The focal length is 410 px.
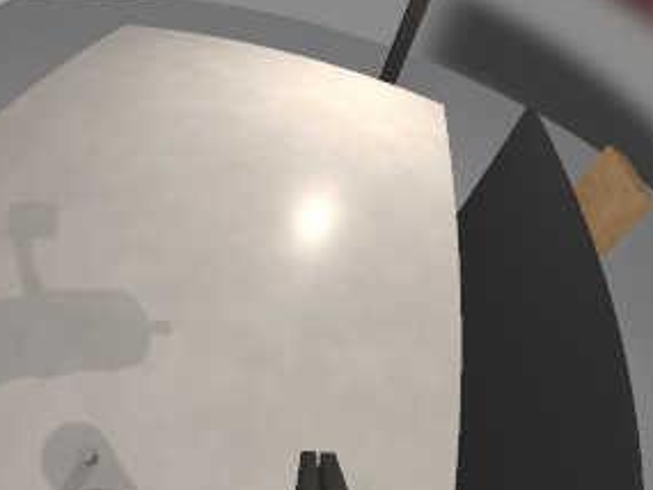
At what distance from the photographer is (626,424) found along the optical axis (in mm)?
374

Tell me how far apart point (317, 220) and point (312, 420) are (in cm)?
28.5

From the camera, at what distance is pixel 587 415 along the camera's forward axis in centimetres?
44.8

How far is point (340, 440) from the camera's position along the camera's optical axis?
1.252ft

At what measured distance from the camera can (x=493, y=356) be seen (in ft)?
2.496

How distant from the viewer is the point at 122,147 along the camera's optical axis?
1.934ft

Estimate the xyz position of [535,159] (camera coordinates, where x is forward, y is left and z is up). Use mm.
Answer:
(847, -470, 211)

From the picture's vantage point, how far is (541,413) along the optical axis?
0.546m

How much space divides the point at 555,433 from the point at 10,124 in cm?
104.4

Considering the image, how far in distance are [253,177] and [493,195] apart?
681mm

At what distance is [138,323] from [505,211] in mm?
834

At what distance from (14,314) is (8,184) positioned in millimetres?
246

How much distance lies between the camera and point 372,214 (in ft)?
2.044

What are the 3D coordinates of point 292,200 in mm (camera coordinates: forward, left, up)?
(596, 49, 65)

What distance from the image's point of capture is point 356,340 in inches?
18.40

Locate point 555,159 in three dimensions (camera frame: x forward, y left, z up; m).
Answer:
(0.763, -0.475, 0.197)

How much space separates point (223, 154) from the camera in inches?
24.78
